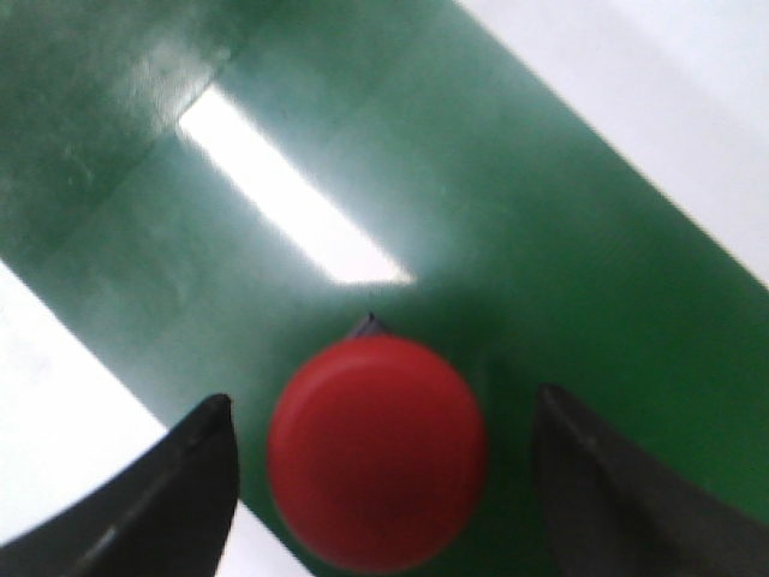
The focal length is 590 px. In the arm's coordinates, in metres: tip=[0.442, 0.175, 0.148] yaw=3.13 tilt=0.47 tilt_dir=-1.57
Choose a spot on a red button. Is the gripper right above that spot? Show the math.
Red button: pixel (377, 441)
Going straight down, the gripper lands at: (396, 437)
Offset right in the picture ≈ -0.003 m
Offset up in the picture ≈ 0.001 m
Picture right, in the arm's axes = (cos(yaw), sin(yaw)) = (cos(3.13), sin(3.13)) = (-1.000, 0.012)
Picture up, in the arm's axes = (-sin(yaw), cos(yaw)) = (-0.012, -1.000)
Move = offset right · picture right + offset up · picture up = -0.003 · (-1.000, 0.012) + 0.001 · (-0.012, -1.000) = (0.003, -0.001) m
Target = tip + move = (0.442, 0.175) + (0.003, -0.001) = (0.445, 0.174) m
Distance to move = √(0.003² + (-0.001)²) = 0.003 m
Lined up (within 0.02 m)? 0.003 < 0.02, so yes
